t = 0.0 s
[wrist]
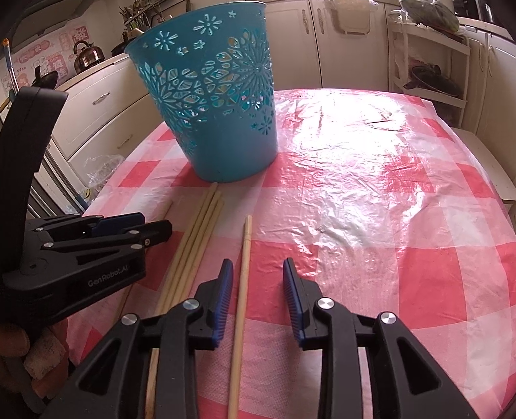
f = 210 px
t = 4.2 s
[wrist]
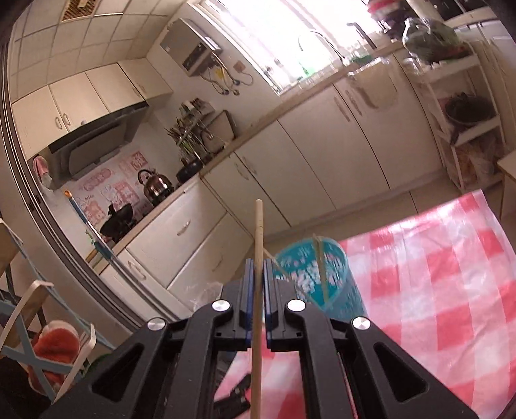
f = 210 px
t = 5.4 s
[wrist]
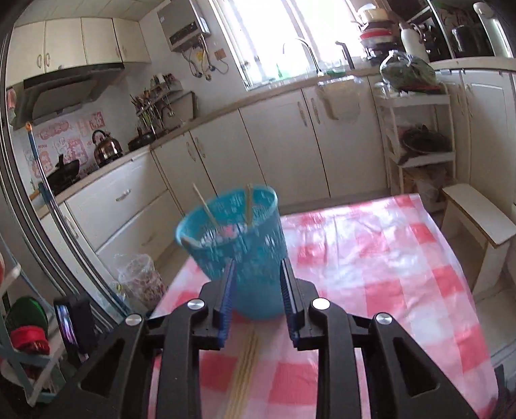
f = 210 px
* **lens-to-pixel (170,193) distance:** 1513 millimeters
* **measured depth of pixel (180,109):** 1611 millimeters
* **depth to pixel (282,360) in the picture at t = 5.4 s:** 205 millimeters
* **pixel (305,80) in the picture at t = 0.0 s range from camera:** 934 millimeters
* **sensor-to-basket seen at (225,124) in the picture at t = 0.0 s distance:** 155 millimeters
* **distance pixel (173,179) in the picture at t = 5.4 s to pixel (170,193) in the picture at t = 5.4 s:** 122 millimeters
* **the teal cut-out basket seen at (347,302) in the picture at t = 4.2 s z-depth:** 186 millimeters
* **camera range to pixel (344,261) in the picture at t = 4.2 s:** 199 millimeters
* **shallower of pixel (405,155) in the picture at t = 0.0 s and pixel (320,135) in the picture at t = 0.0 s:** pixel (405,155) in the picture at t = 0.0 s
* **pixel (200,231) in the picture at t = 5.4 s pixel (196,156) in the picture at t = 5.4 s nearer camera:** pixel (200,231) in the picture at t = 5.4 s
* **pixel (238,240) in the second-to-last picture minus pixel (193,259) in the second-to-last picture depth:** 336 millimeters
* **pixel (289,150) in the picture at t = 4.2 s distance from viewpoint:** 1156 millimeters
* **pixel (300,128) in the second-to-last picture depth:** 1054 millimeters
